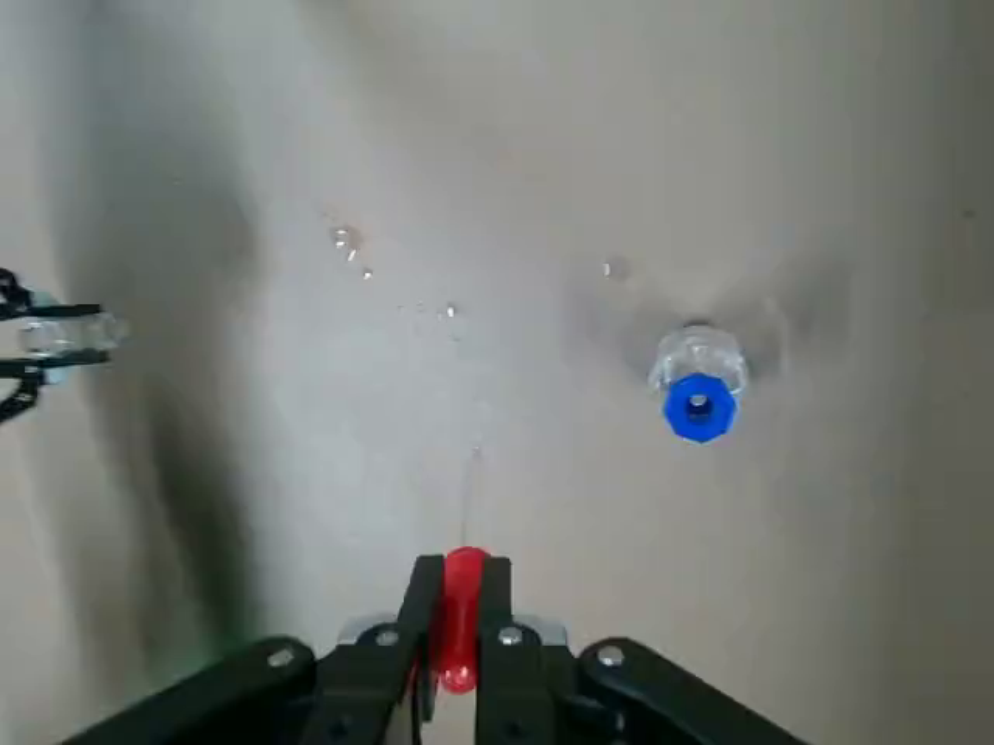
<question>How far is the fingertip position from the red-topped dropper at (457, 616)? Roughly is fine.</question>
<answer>Distance from the claw tips to the red-topped dropper at (457, 616) is estimated at 2 cm.</answer>
